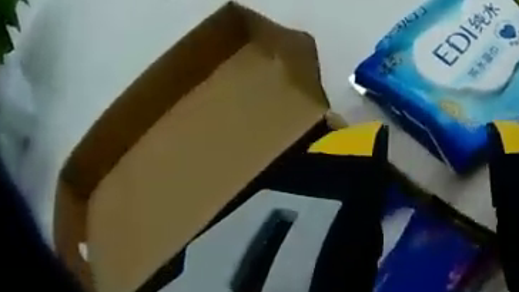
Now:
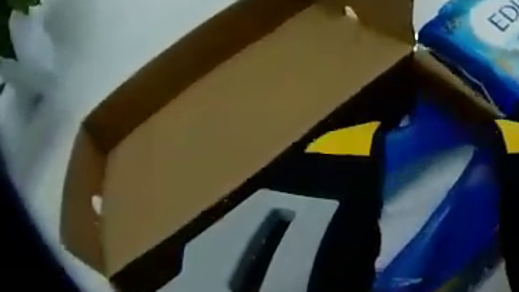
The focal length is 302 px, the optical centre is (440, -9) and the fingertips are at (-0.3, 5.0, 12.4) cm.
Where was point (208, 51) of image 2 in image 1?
[158, 96]
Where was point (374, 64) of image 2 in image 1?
[299, 121]
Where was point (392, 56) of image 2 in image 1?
[311, 116]
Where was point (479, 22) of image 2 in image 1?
[423, 56]
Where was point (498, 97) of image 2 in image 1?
[445, 147]
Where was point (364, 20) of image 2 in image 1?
[289, 68]
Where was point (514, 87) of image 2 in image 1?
[462, 135]
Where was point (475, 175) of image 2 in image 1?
[416, 239]
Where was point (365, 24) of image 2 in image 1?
[289, 75]
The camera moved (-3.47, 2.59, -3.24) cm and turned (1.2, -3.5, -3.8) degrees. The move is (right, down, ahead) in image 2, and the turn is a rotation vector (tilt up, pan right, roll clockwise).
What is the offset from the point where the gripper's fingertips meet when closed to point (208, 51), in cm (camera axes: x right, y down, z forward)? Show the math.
Same point in image 1: (158, 96)
Lens distortion: too large to triangulate
Depth ≈ 20.1 cm
Right of the camera ≈ -20.0 cm
Down from the camera ≈ 5.2 cm
From the fingertips = (right, down, depth) - fingertips = (-20.0, 5.2, 20.1) - (-0.3, 5.0, 12.4) = (-19.7, 0.2, 7.7) cm
Would the fingertips close on that exact spot? no
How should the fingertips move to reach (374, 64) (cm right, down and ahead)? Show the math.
Same point in image 1: (299, 121)
Lens distortion: too large to triangulate
Depth ≈ 15.9 cm
Right of the camera ≈ -3.6 cm
Down from the camera ≈ 4.0 cm
From the fingertips = (right, down, depth) - fingertips = (-3.6, 4.0, 15.9) - (-0.3, 5.0, 12.4) = (-3.3, -1.0, 3.5) cm
Would the fingertips close on that exact spot? no
